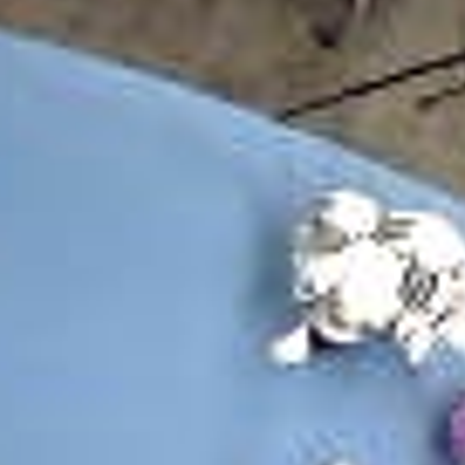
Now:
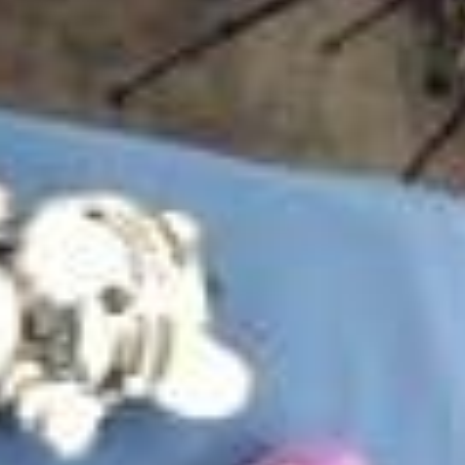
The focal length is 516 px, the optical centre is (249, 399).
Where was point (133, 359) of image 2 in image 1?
[458, 311]
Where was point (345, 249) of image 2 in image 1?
out of view
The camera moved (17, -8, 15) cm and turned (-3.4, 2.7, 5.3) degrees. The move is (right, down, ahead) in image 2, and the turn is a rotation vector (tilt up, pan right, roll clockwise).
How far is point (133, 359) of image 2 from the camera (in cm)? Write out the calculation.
In image 1: (458, 311)
Lens distortion: too large to triangulate
Depth ≈ 20.1 cm
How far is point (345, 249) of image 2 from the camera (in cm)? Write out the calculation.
In image 1: out of view, so can't triangulate
Depth ≈ 33.9 cm
